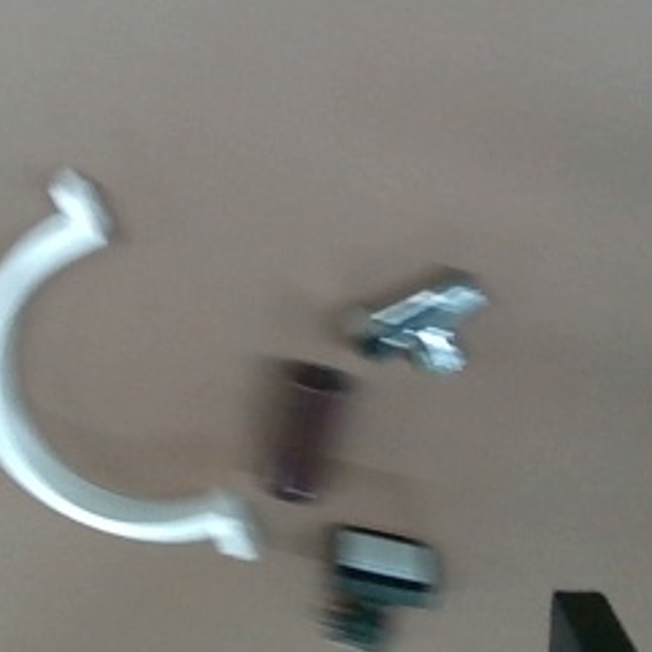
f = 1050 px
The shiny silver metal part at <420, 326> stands 17 millimetres high.
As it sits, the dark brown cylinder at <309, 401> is 27 millimetres tall.
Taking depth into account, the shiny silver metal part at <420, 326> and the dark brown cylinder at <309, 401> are 61 millimetres apart.
